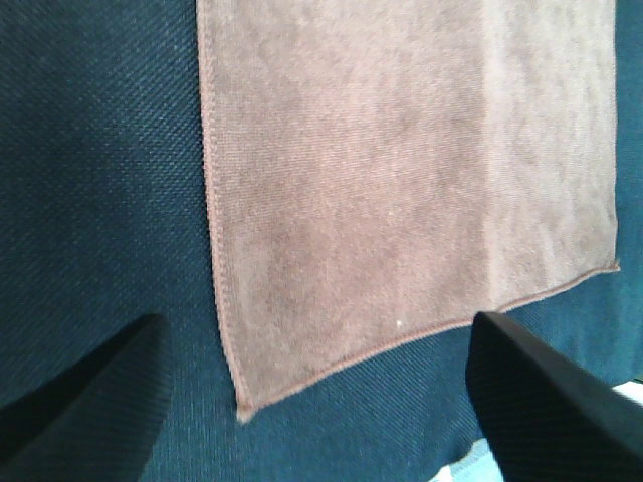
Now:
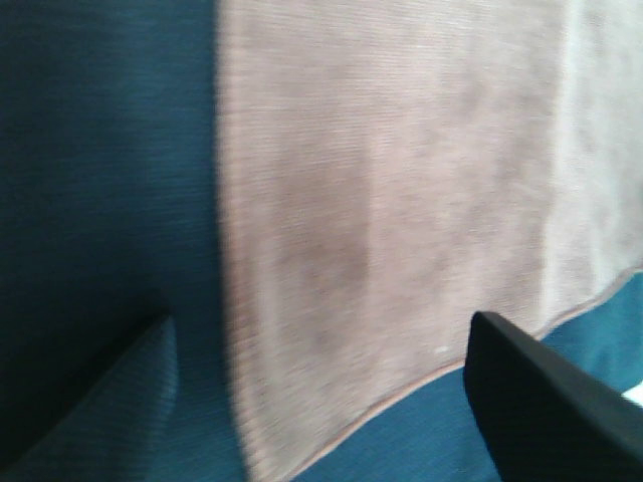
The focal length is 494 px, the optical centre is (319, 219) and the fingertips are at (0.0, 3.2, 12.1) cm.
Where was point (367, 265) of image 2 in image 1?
[324, 250]
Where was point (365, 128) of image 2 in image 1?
[314, 145]
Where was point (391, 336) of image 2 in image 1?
[350, 308]
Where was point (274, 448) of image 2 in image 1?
[249, 379]
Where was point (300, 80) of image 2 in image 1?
[258, 112]
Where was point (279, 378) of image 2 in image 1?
[252, 328]
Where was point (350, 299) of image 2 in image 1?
[311, 275]
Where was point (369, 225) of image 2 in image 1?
[324, 218]
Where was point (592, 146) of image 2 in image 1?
[531, 158]
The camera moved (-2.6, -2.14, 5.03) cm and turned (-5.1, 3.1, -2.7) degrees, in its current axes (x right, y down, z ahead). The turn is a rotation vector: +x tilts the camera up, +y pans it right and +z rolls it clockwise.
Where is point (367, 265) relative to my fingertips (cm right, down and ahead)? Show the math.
Same point in image 1: (324, 250)
Lens distortion: small
With the camera's turn undone = (324, 250) rotated by (5.1, -3.1, 2.7) degrees = (297, 206)
Shift in x = 297 - 367 = -70 px
Pixels from centre = 297 - 319 = -22 px
Depth = (focal length × move right - pixels from centre × move ahead) / shift = (494 × (-2.6) - (-22) × 5.03) / (-70) = (-1284.4 - (-110.66)) / (-70) = -1173.74 / (-70) = 16.8 cm
Right of the camera = (x - centre x) × depth / focal length = (367 - 319) × 16.8 / 494 = 1.6 cm
Down from the camera = (y - centre y) × depth / focal length = (265 - 219) × 16.8 / 494 = 1.6 cm
Offset = (right, down, depth) - fingertips = (1.6, 1.6, 16.8) - (0.0, 3.2, 12.1) = (1.6, -1.6, 4.7) cm
Between the fingers? no
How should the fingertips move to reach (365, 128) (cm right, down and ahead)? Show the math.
Same point in image 1: (314, 145)
Lens distortion: small
With the camera's turn undone = (314, 145) rotated by (5.1, -3.1, 2.7) degrees = (292, 98)
Shift in x = 292 - 365 = -73 px
Pixels from centre = 292 - 319 = -27 px
Depth = (focal length × move right - pixels from centre × move ahead) / shift = (494 × (-2.6) - (-27) × 5.03) / (-73) = (-1284.4 - (-135.81)) / (-73) = -1148.59 / (-73) = 15.7 cm
Right of the camera = (x - centre x) × depth / focal length = (365 - 319) × 15.7 / 494 = 1.5 cm
Down from the camera = (y - centre y) × depth / focal length = (128 - 219) × 15.7 / 494 = -2.9 cm
Offset = (right, down, depth) - fingertips = (1.5, -2.9, 15.7) - (0.0, 3.2, 12.1) = (1.5, -6.1, 3.6) cm
Between the fingers? no
